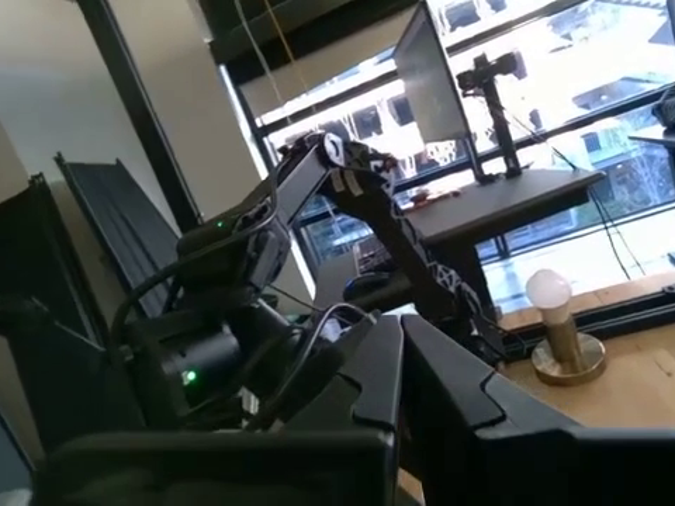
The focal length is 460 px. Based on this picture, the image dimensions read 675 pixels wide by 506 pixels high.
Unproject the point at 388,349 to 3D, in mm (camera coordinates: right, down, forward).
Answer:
(10, 18, 83)

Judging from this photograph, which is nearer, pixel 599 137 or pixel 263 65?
pixel 599 137

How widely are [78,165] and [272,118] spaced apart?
1513 mm

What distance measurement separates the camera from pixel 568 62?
3.146 metres

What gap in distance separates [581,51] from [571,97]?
0.315 meters

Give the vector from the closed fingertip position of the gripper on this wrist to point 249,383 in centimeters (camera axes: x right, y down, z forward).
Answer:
(-7.8, 7.2, 21.3)

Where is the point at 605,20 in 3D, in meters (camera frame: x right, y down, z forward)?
(1.853, -1.612, 3.023)

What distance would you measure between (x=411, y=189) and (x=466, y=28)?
1.227 m

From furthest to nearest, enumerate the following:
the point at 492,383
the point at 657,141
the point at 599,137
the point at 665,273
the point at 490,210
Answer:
the point at 599,137
the point at 657,141
the point at 490,210
the point at 665,273
the point at 492,383

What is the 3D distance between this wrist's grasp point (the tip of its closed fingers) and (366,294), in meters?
0.990

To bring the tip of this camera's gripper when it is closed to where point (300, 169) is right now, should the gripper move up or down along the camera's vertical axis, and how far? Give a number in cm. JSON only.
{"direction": "up", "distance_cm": 9.8}

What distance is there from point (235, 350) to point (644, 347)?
571 mm

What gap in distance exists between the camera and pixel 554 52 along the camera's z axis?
3.156 m

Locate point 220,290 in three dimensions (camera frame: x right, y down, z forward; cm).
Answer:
(-8.3, 2.7, 33.1)

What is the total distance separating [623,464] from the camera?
0.110 feet

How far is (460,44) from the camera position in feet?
10.814

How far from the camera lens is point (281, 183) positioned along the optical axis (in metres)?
0.408

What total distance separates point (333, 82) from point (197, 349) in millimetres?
3542

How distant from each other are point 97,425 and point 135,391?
2885 millimetres

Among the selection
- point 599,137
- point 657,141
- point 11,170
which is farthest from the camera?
point 599,137

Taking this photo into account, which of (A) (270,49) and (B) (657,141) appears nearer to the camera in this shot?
(B) (657,141)

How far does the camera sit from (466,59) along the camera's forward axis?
3.311 meters

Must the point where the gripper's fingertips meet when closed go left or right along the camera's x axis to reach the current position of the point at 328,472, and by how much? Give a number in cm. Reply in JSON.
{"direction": "left", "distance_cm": 1.8}

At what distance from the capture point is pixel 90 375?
9.032ft

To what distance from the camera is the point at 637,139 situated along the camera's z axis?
7.708 ft

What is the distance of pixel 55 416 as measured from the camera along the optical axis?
8.910 ft

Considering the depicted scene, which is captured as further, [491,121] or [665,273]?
[491,121]
